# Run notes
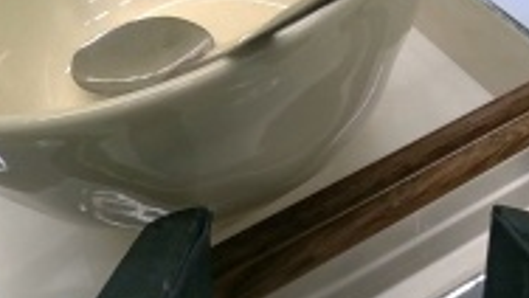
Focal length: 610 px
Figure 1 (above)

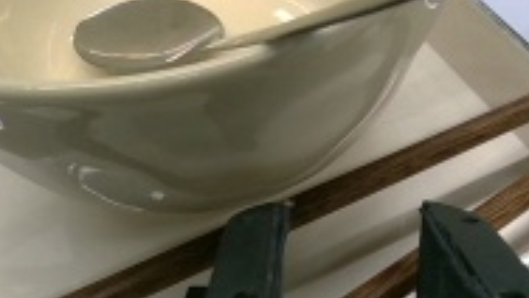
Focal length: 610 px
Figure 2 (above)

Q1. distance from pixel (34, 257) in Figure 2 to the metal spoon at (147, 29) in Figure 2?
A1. I'd say 2.5 inches.

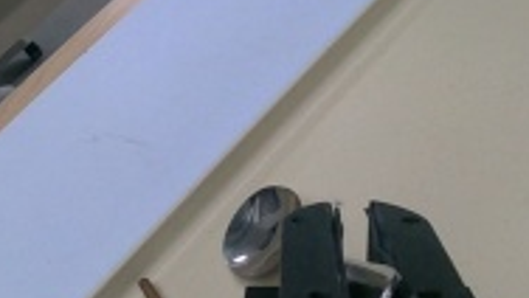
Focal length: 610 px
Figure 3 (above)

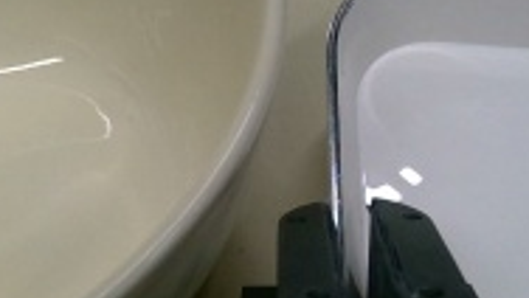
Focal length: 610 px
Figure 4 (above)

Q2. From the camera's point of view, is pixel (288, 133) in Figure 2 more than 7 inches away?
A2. nope

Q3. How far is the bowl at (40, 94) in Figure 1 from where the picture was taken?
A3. Looks like 6.4 inches.

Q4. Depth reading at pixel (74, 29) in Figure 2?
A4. Depth: 6.6 inches.

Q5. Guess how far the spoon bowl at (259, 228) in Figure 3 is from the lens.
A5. 8.7 inches, roughly.

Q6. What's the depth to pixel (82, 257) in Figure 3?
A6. It's about 10.9 inches away.

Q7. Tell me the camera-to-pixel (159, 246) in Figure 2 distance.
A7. Approximately 5.6 inches.

